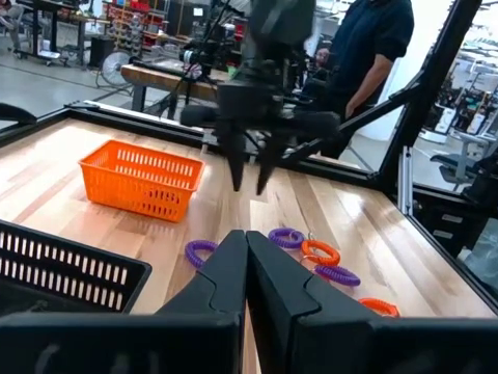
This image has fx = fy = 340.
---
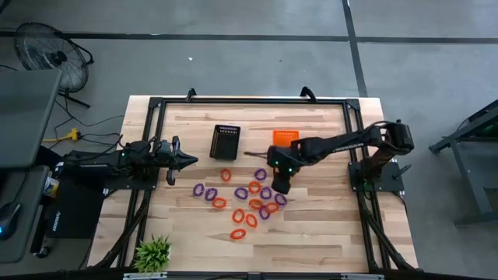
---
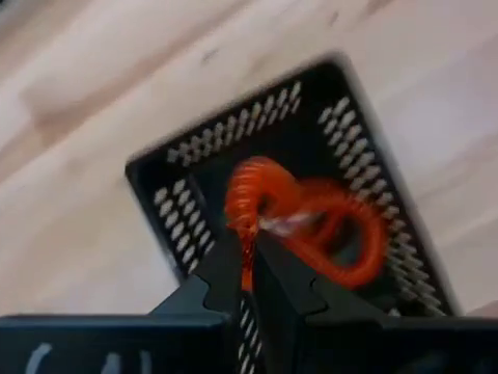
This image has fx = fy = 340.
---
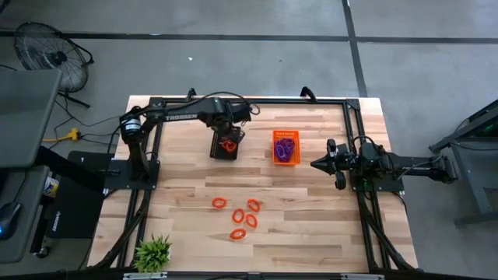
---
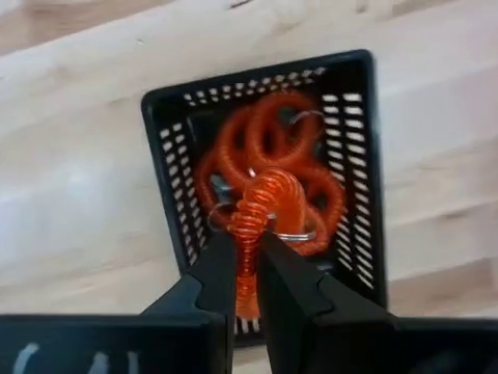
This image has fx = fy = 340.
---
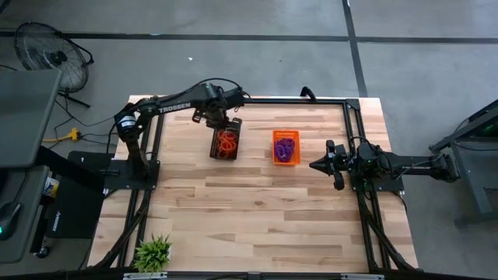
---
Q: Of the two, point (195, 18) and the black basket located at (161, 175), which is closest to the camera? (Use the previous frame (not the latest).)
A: black basket located at (161, 175)
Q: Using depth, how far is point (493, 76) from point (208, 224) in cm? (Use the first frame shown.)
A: 356.8
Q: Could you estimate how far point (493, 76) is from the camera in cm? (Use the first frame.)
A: 310.5
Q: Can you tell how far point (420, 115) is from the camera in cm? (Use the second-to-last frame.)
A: 22.9
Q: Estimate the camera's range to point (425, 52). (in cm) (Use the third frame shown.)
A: 19.7
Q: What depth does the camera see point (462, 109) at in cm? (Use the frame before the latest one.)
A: 23.0
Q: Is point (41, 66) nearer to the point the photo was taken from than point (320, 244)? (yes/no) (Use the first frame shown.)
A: no
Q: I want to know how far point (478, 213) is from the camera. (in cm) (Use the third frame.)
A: 20.5
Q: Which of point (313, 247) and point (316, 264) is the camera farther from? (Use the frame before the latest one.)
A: point (316, 264)
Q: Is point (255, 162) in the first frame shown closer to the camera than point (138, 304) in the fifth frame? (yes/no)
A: no
